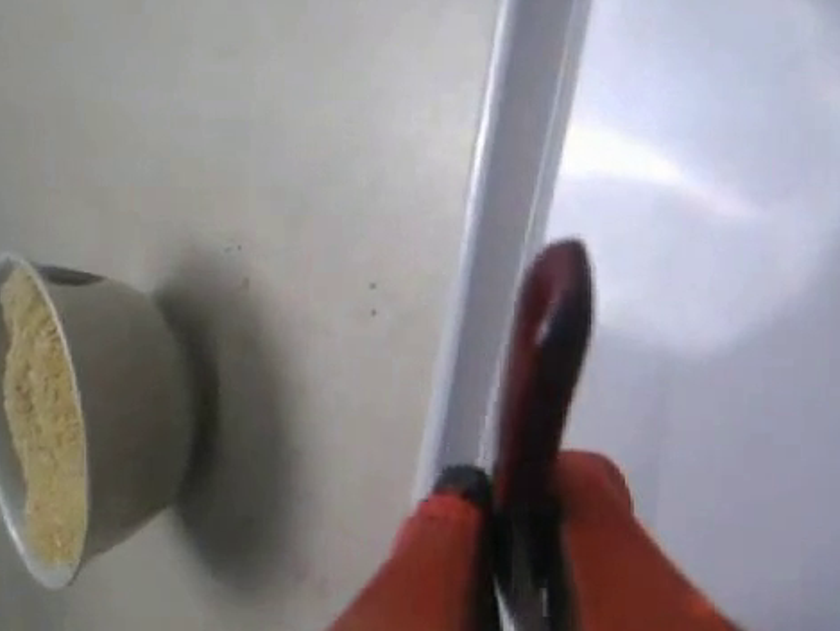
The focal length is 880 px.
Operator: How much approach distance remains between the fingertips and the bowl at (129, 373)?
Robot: Roughly 182mm
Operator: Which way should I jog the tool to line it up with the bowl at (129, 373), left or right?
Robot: Left
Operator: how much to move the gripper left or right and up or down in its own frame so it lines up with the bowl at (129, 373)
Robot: Left 133mm; down 61mm
